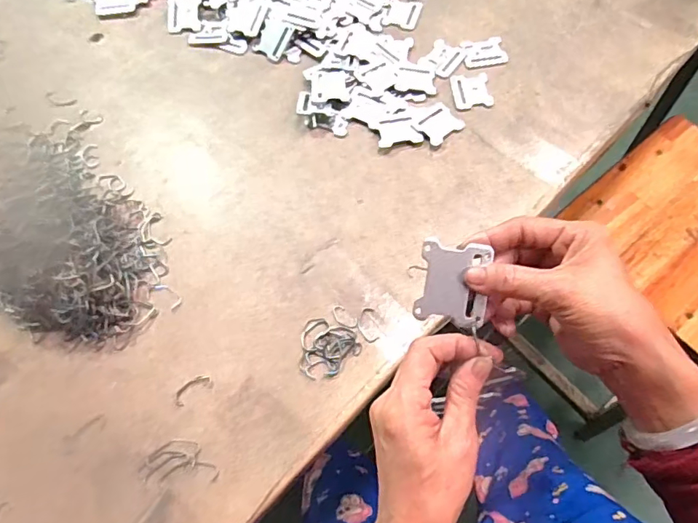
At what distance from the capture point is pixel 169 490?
43.8 centimetres

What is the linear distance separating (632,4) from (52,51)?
29.74 inches

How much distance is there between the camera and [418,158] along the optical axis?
54.7 cm

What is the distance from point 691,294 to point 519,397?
36.9 cm

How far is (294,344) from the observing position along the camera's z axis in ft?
1.562

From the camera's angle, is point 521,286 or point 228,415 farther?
point 228,415

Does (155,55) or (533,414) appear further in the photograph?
(533,414)

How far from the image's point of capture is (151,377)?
483 millimetres

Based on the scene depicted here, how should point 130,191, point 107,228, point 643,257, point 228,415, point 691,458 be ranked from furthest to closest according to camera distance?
point 643,257 → point 130,191 → point 107,228 → point 228,415 → point 691,458

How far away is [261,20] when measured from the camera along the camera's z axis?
64.5 centimetres

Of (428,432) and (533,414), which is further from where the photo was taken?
(533,414)

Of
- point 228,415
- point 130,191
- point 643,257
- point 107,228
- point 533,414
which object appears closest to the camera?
point 228,415

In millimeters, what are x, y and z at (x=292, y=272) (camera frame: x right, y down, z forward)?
(-55, 10, 510)

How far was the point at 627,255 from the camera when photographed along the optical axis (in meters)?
0.638

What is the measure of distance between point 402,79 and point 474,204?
186 mm

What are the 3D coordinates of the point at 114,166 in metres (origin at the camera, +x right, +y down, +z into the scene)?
(-0.263, -0.108, 0.591)

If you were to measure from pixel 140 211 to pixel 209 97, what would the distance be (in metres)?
0.168

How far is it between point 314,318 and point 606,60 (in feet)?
1.507

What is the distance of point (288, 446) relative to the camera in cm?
43.9

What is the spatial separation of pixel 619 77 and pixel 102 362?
2.067ft

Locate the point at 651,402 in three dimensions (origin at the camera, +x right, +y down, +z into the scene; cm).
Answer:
(17.1, 8.0, 27.1)

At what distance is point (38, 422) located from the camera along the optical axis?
1.577 ft

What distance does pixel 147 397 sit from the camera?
47.6cm
